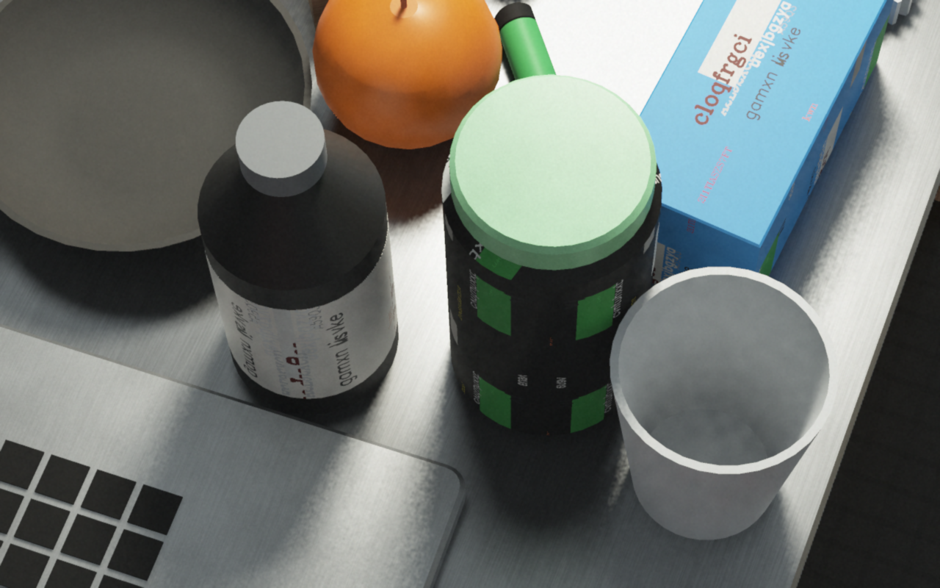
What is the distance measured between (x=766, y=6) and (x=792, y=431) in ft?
0.563

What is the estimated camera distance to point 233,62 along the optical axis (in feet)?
3.176

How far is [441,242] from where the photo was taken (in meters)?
0.937

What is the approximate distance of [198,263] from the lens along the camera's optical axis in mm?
935

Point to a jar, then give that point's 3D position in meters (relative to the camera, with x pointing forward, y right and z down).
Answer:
(546, 248), at (0.765, 0.025, -0.015)

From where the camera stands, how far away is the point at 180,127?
3.146 ft

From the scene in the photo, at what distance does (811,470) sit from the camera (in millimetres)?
891

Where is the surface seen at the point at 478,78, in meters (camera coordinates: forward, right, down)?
(0.914, 0.003, -0.085)

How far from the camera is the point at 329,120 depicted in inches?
37.96

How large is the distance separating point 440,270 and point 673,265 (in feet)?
0.310

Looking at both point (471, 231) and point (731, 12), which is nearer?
point (471, 231)

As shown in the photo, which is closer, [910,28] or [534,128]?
[534,128]

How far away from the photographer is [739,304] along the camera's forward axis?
83.7 cm

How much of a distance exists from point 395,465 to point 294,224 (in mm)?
127

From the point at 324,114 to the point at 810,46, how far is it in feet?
0.671

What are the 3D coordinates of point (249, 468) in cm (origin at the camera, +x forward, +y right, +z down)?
(88.2, -8.4, 6.6)

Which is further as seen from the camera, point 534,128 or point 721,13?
point 721,13

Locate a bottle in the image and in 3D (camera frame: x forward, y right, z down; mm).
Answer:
[300, 261], at (804, -59, -11)

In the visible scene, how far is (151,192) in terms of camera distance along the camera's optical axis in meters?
0.945
